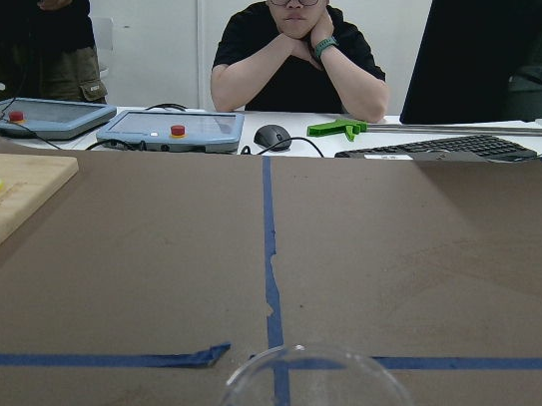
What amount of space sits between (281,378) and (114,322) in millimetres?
125

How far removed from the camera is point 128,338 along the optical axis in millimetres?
304

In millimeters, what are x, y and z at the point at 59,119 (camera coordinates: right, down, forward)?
(-468, -185, 1023)

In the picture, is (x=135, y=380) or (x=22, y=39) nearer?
(x=135, y=380)

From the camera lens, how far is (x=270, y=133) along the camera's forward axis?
1.017 m

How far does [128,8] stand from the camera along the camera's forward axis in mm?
2314

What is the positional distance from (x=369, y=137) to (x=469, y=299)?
0.799 m

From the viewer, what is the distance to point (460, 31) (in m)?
0.642

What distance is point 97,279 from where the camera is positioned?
14.26 inches

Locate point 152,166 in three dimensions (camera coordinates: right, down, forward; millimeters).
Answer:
(-152, -47, 593)

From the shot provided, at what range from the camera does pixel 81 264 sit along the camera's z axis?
38.0 centimetres

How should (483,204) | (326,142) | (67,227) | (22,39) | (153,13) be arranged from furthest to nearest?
1. (153,13)
2. (22,39)
3. (326,142)
4. (483,204)
5. (67,227)

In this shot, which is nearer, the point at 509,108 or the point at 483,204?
the point at 483,204

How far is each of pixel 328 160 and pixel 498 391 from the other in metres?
0.409

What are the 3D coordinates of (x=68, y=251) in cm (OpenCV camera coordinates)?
(-17.5, 4.2, 39.7)

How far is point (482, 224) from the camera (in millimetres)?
483

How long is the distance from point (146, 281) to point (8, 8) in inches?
55.53

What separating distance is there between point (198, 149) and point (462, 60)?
1.728 ft

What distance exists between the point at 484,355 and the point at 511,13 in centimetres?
54.7

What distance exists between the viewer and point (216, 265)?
38.8 centimetres

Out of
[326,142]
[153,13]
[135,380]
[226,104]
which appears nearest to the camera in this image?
[135,380]

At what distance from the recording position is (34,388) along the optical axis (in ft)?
0.860

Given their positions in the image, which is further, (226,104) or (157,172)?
(226,104)
